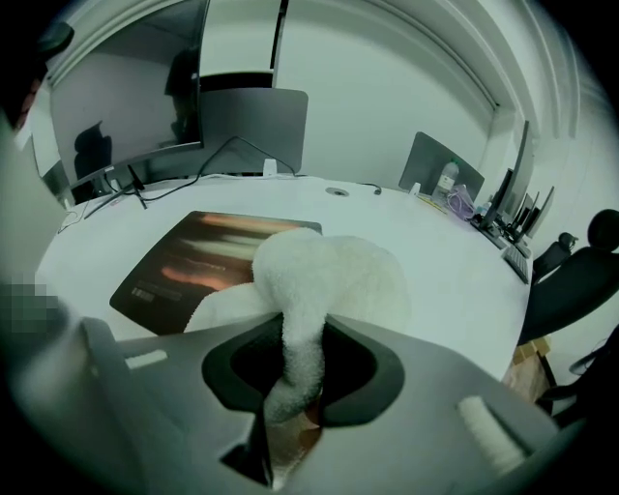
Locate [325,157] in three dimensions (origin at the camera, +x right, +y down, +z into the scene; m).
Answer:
(0.063, -0.343, 0.532)

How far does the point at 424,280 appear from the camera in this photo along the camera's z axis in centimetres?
16.1

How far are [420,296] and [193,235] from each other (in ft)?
0.937

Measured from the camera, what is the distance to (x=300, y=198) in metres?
0.287

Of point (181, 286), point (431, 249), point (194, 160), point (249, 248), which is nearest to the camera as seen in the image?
point (181, 286)

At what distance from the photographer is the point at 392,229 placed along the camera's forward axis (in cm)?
24.6

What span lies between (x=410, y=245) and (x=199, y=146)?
1.371 ft

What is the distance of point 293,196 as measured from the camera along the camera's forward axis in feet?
0.949

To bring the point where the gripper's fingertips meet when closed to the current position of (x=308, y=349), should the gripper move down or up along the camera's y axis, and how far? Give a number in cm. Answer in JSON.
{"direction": "down", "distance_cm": 2.0}

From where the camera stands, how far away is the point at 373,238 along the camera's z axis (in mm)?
216

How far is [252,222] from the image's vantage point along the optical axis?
0.189 m

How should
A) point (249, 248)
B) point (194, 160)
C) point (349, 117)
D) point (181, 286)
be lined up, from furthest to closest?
point (349, 117), point (194, 160), point (249, 248), point (181, 286)

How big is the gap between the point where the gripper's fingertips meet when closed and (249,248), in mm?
87

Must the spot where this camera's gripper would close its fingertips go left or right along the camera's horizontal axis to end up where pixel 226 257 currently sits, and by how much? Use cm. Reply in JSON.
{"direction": "left", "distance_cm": 7.8}

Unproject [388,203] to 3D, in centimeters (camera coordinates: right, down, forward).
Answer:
(20.6, -10.3, 34.8)

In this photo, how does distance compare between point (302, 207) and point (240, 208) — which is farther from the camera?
point (302, 207)

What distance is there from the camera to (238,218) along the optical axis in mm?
194

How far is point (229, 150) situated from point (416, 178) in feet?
1.956

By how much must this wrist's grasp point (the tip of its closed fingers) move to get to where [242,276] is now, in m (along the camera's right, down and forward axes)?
(-0.055, -0.022, 0.018)

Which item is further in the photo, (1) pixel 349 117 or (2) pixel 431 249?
(1) pixel 349 117

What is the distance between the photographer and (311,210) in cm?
25.5

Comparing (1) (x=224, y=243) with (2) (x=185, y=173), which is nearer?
(1) (x=224, y=243)

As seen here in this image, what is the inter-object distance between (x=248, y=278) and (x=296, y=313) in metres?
0.057

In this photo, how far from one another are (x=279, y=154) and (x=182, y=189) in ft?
0.839

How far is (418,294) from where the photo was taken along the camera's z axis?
14.4cm

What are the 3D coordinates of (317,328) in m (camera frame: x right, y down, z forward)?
(0.005, 0.059, 0.091)

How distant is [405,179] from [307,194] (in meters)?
0.381
